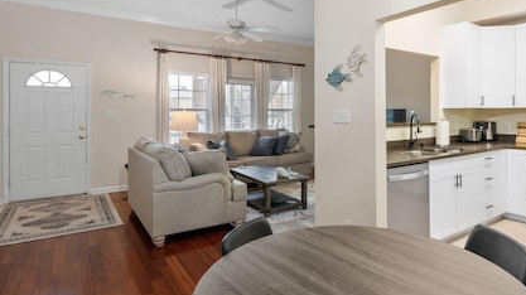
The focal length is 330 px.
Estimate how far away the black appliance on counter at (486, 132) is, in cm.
435.2
